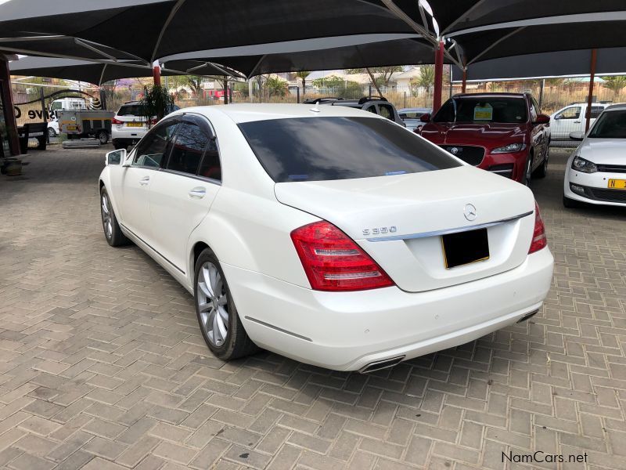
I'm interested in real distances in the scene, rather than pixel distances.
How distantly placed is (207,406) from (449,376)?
1.48 m

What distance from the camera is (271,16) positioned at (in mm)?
11711

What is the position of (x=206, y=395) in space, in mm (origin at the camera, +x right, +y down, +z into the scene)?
(-627, 944, 2975)

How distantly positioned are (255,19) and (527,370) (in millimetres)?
10975

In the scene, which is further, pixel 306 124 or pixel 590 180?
pixel 590 180

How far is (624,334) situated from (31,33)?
12.6 metres

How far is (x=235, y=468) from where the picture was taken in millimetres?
2381

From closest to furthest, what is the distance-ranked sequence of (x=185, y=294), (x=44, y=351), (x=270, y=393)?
(x=270, y=393), (x=44, y=351), (x=185, y=294)

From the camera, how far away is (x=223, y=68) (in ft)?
71.7

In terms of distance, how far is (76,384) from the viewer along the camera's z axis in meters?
3.13

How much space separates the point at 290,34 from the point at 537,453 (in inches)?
497

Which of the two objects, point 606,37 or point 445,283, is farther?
point 606,37

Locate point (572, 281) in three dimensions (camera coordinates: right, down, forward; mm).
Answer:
(2455, 441, 4793)

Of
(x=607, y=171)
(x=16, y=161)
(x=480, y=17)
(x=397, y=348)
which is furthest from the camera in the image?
(x=16, y=161)

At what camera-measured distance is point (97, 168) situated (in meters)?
14.4

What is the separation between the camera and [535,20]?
10.4 meters

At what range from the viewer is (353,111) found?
13.3ft

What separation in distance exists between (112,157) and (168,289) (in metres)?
1.85

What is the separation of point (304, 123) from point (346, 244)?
1.43 meters

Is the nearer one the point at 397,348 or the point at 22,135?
the point at 397,348

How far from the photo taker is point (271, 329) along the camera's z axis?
2.72 m

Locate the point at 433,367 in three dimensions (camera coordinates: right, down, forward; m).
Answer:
(0.78, 0.85, 3.26)

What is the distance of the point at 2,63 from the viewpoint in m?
16.7
